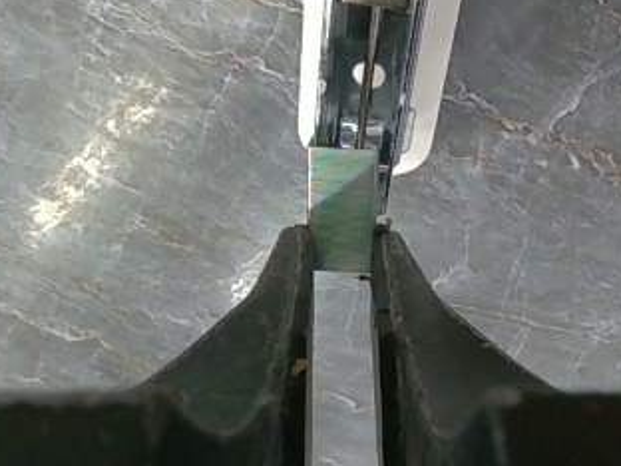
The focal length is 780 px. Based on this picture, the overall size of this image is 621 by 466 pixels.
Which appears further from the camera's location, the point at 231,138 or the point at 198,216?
the point at 198,216

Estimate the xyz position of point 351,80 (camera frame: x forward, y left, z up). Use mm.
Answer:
(134, -7, 27)

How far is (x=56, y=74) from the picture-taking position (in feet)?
0.603

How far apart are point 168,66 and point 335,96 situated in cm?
5.6

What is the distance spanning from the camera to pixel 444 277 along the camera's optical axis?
0.696 feet

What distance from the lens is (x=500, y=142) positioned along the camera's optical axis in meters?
0.175

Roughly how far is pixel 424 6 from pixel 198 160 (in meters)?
0.087

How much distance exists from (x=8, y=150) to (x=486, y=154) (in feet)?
0.401

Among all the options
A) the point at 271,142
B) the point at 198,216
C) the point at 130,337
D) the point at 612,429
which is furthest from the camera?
the point at 130,337

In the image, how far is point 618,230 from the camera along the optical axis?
0.618 feet

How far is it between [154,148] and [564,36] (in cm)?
10.2

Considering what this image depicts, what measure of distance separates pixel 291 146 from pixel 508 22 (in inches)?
2.39

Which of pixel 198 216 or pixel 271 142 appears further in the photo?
pixel 198 216

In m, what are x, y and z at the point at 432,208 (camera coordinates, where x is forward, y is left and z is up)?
(0.194, -0.031, 0.006)

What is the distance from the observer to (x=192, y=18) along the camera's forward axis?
0.543 ft

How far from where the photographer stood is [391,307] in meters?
0.105

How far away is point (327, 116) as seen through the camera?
13.8 cm

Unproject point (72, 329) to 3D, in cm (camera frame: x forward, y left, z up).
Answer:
(26.3, 7.7, -3.1)

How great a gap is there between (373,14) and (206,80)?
6.2 centimetres

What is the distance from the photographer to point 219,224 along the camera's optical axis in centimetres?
21.2

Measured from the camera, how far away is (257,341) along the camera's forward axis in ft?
0.308

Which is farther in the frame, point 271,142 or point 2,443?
point 271,142

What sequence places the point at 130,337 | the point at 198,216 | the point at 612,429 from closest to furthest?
the point at 612,429
the point at 198,216
the point at 130,337
